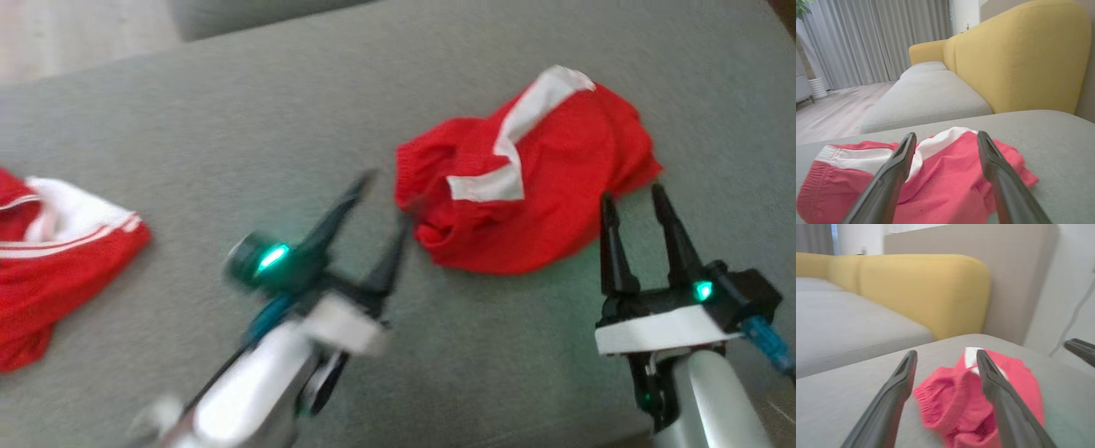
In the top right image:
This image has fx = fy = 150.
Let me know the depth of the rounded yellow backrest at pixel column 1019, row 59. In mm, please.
about 525 millimetres
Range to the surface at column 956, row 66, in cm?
about 162.4 centimetres
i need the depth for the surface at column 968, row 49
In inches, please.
about 40.4 inches
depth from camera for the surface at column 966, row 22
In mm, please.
about 2135 millimetres
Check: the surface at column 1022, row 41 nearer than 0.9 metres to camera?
yes
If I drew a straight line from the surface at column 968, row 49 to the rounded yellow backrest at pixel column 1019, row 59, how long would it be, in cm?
about 55.7 centimetres
